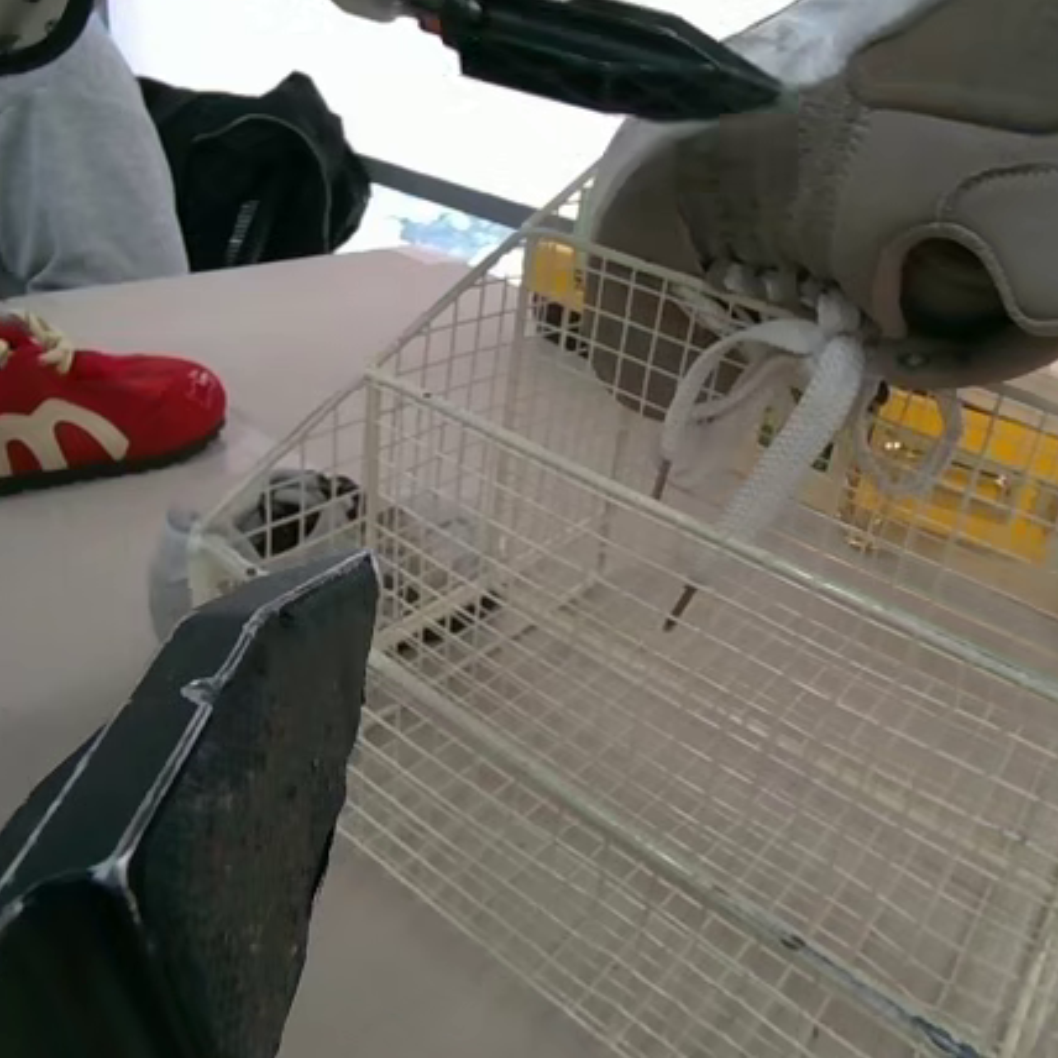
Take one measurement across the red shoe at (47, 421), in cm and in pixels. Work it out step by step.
Real size ≈ 8.3 cm
Endpoints: (29, 314), (58, 482)
Apparent size = sqrt((58 - 29)^2 + (482 - 314)^2) = 170 px
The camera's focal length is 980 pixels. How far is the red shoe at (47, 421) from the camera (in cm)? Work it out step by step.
Distance from the camera = focal length * real size / apparent size = 980 * 8.3 / 170 = 47.8 cm
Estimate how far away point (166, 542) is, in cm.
35.0
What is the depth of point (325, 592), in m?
0.089
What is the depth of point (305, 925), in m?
0.079
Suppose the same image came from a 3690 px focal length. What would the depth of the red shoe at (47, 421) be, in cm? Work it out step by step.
Distance from the camera = focal length * real size / apparent size = 3690 * 8.3 / 170 = 180.2 cm
